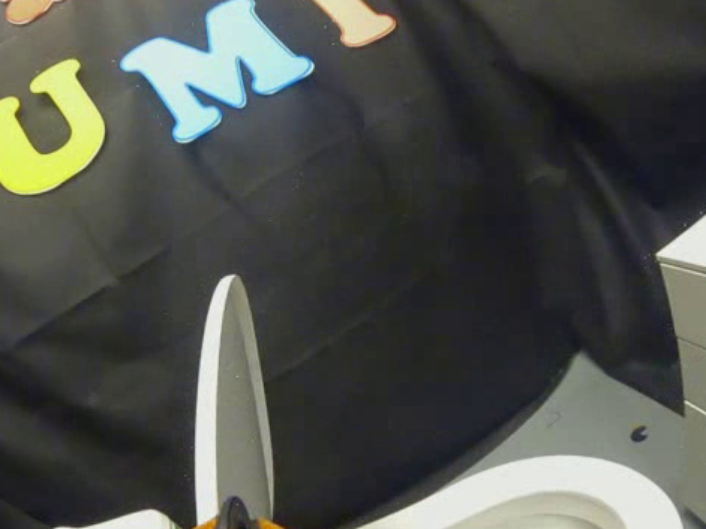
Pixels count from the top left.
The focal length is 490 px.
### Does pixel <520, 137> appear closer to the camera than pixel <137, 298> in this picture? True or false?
false

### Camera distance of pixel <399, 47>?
1151 mm

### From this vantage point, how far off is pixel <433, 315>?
1177 mm

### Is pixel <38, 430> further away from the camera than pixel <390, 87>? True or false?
false

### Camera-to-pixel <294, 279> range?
1059 mm

